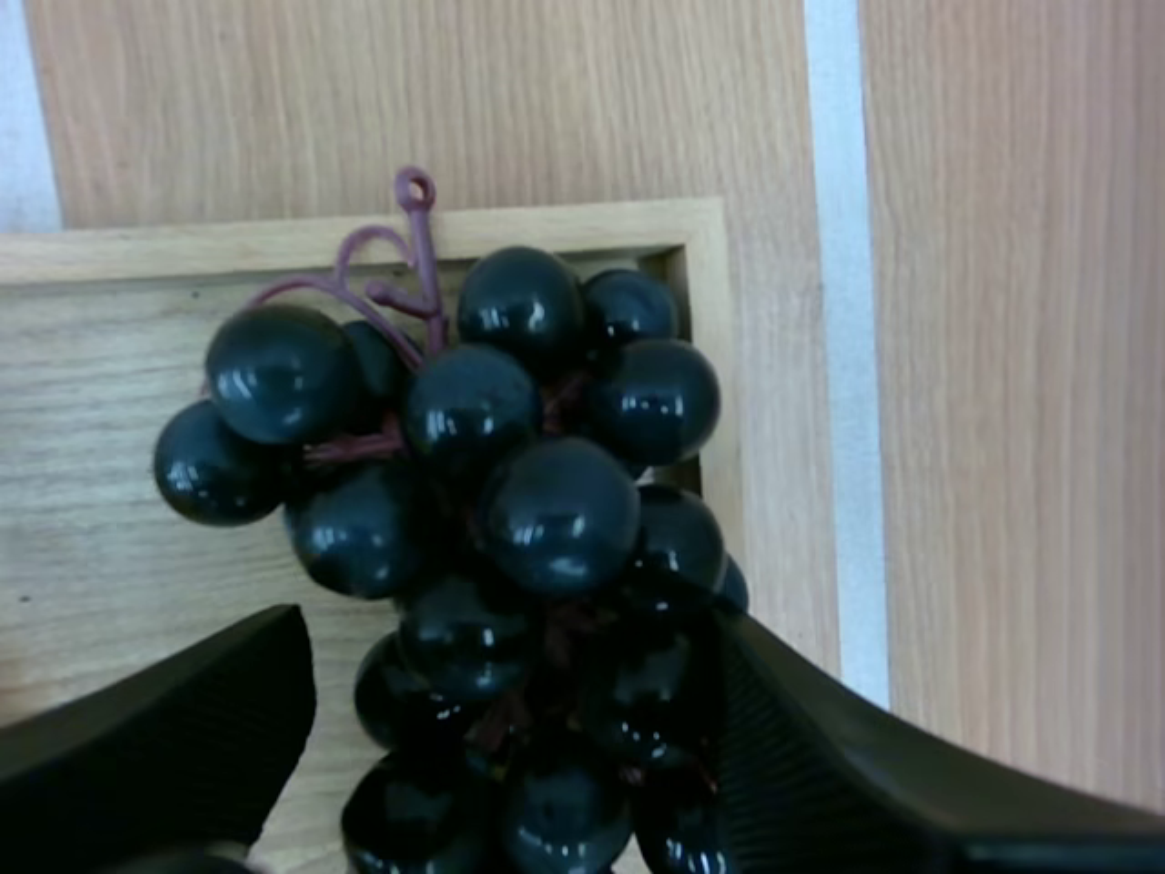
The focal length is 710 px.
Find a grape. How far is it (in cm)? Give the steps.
Location: (494, 494)
Edges: (504, 460), (618, 575)
Size in the image = √((618 − 504)² + (575 − 460)²) = 162 px
Actual size ≈ 2.1 cm
Depth = focal length × actual size ÷ size in the image = 710 × 2.1 ÷ 162 = 9.2 cm
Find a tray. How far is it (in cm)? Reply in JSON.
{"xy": [110, 348], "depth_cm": 13.0}
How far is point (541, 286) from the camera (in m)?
0.107
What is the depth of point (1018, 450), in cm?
16.3
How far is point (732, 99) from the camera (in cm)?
14.6
